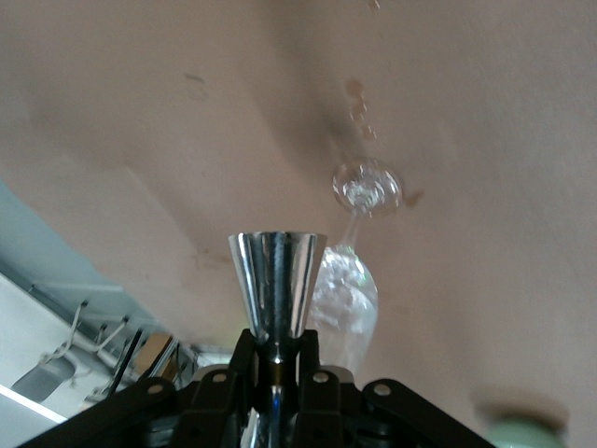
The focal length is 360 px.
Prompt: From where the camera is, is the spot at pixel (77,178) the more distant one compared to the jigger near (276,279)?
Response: yes

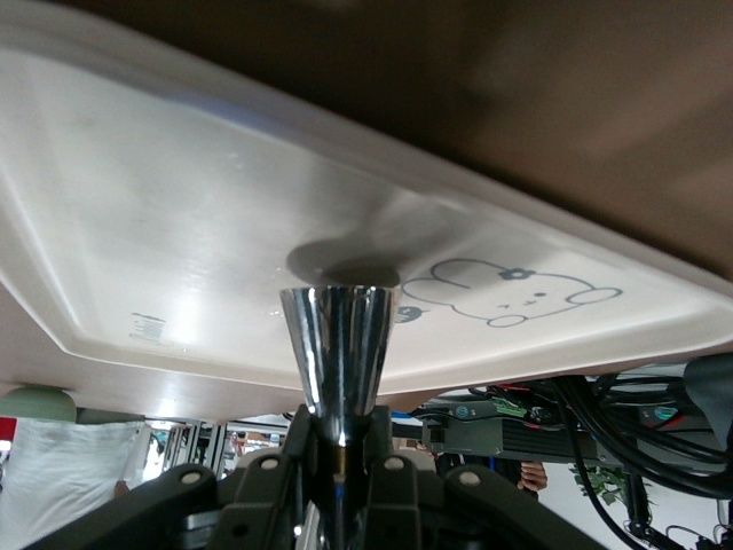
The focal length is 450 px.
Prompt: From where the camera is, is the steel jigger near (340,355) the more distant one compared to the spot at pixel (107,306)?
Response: no

